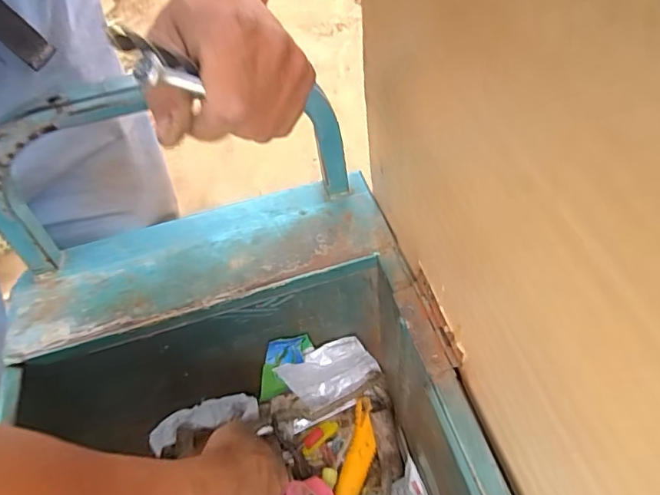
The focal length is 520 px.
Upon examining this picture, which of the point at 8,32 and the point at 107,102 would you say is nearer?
the point at 107,102

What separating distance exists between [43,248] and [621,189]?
41.7 cm

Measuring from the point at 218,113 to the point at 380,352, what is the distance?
0.463 metres

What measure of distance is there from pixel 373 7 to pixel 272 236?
0.687 feet

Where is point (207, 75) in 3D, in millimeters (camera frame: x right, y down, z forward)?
(-63, -89, 264)

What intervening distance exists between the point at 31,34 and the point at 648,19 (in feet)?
1.652

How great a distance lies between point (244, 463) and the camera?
1.374 ft

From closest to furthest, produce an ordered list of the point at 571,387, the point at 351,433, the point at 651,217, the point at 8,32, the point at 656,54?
1. the point at 656,54
2. the point at 651,217
3. the point at 571,387
4. the point at 8,32
5. the point at 351,433

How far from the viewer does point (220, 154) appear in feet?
5.498

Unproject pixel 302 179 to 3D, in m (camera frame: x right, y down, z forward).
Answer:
(-0.085, -0.222, 1.646)

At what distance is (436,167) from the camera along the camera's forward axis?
276 mm

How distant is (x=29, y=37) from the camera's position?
45.6 centimetres

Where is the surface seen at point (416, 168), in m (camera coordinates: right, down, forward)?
(0.053, -0.049, 0.313)

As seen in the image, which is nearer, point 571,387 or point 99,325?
point 571,387

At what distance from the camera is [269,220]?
454 mm

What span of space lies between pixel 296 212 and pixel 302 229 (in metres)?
0.021

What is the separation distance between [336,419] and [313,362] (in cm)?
11.9

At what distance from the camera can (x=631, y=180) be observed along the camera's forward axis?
0.422 feet

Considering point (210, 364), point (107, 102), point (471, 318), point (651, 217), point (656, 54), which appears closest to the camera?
point (656, 54)

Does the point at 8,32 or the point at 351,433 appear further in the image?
the point at 351,433

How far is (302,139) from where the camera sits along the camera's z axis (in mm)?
1660

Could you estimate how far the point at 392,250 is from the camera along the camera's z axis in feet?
1.387

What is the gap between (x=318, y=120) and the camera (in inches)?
16.10
